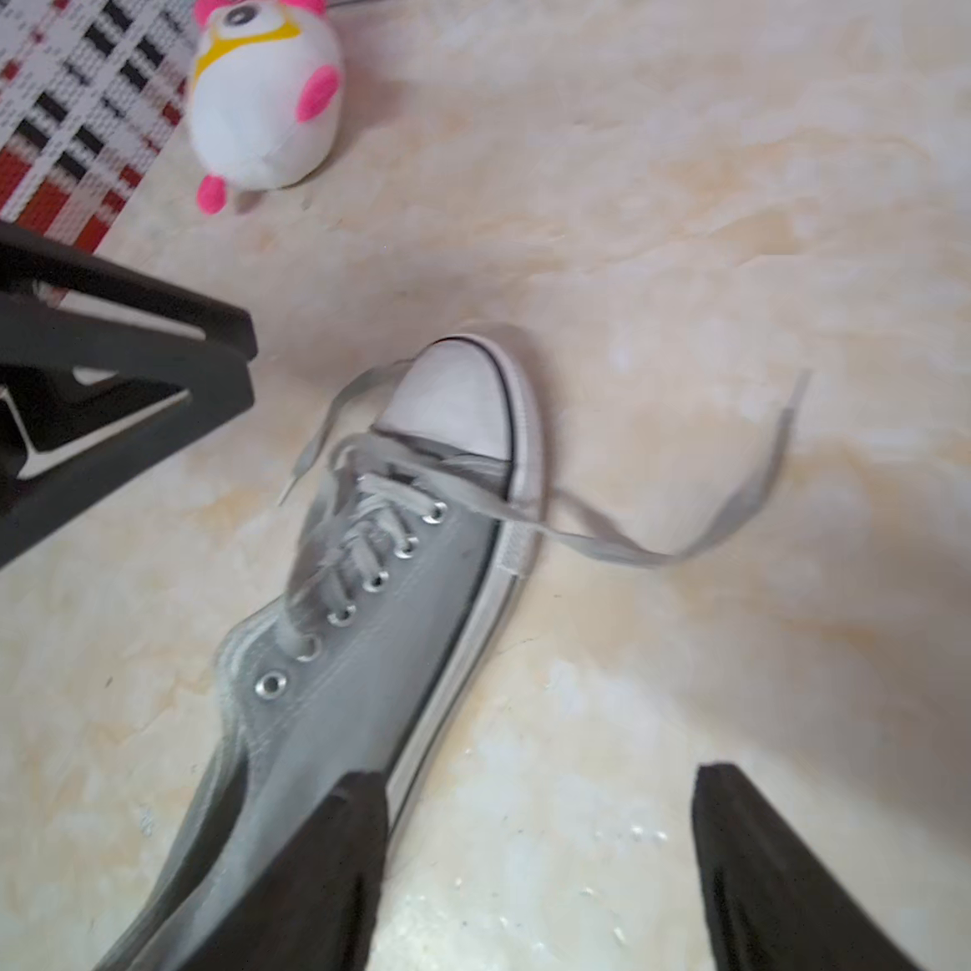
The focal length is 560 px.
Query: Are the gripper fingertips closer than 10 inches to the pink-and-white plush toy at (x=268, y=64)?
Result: no
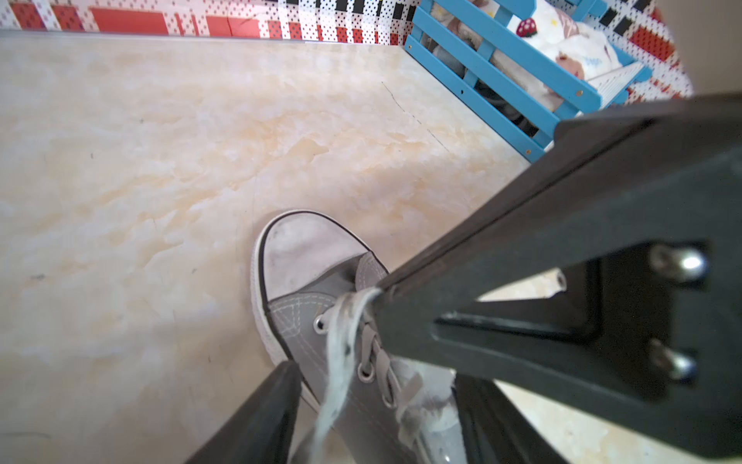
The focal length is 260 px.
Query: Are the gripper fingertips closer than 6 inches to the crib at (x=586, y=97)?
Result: no
